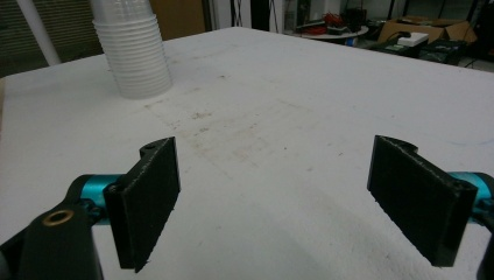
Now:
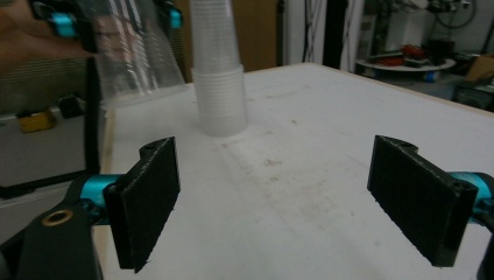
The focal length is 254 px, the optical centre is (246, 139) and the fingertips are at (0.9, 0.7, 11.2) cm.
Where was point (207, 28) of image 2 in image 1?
out of view
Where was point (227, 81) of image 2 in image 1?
[139, 31]
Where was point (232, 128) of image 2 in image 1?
[154, 89]
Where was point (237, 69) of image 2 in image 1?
[149, 17]
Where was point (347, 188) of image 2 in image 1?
[279, 127]
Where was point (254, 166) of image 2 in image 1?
[181, 121]
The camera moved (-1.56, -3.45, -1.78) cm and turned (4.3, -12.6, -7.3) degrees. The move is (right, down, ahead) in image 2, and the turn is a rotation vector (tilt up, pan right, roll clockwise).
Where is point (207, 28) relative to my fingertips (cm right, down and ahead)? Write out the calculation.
Same point in image 1: out of view, so can't triangulate
Depth by eye ≈ 29.9 cm
Right of the camera = (x - centre x) · depth / focal length = (207 - 246) · 29.9 / 254 = -4.6 cm
Down from the camera = (y - centre y) · depth / focal length = (28 - 139) · 29.9 / 254 = -13.1 cm
Offset = (right, down, depth) - fingertips = (-4.6, -13.1, 29.9) - (0.9, 0.7, 11.2) = (-5.5, -13.8, 18.7) cm
Would the fingertips close on that exact spot? no
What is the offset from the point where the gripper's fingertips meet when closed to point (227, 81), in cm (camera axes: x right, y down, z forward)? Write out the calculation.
Same point in image 1: (139, 31)
Lens distortion: small
With the camera's turn undone = (139, 31) rotated by (-4.3, 12.6, 7.3) degrees = (214, 50)
Shift in y = 50 - 81 = -31 px
Pixels from centre = 50 - 139 = -89 px
Depth = (focal length · move down - pixels from centre · move ahead) / shift = (254 · (-3.45) - (-89) · (-1.78)) / (-31) = (-876.3 - 158.42) / (-31) = -1034.72 / (-31) = 33.4 cm
Right of the camera = (x - centre x) · depth / focal length = (227 - 246) · 33.4 / 254 = -2.5 cm
Down from the camera = (y - centre y) · depth / focal length = (81 - 139) · 33.4 / 254 = -7.6 cm
Offset = (right, down, depth) - fingertips = (-2.5, -7.6, 33.4) - (0.9, 0.7, 11.2) = (-3.4, -8.3, 22.2) cm
Would the fingertips close on that exact spot? no
